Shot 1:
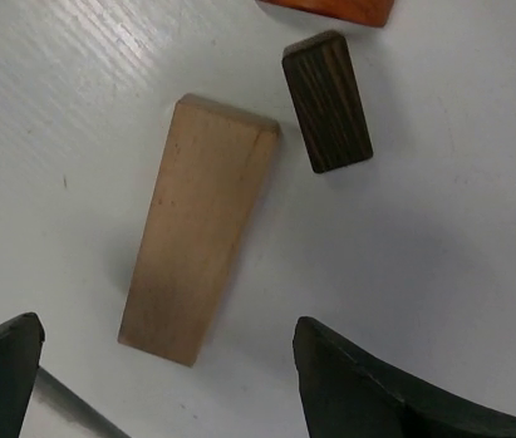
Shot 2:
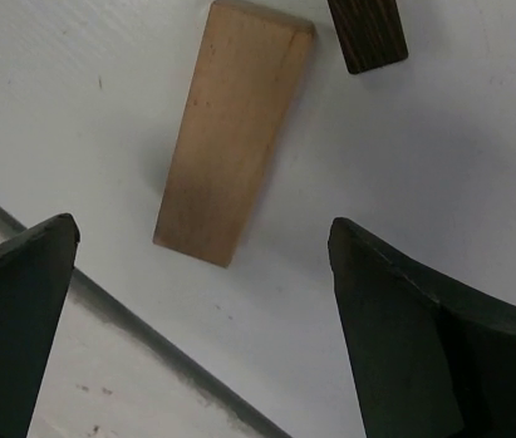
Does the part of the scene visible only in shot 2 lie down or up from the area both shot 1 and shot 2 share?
down

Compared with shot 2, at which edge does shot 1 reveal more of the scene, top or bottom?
top

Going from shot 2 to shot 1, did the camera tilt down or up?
up

